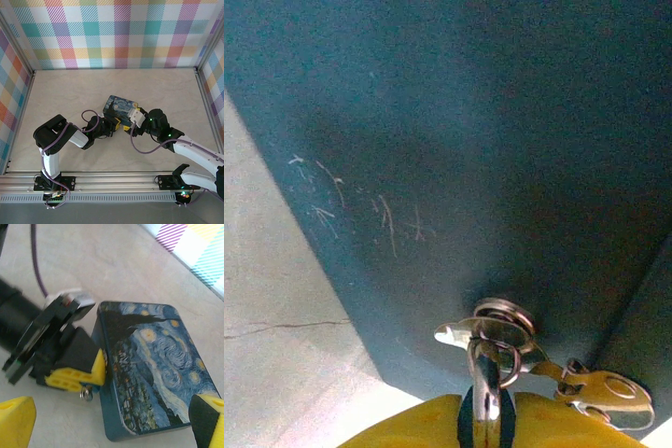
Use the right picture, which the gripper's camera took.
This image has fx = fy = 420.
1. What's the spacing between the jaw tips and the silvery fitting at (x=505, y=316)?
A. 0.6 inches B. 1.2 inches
B
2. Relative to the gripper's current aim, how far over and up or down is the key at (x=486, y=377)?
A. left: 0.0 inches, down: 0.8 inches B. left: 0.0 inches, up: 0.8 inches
B
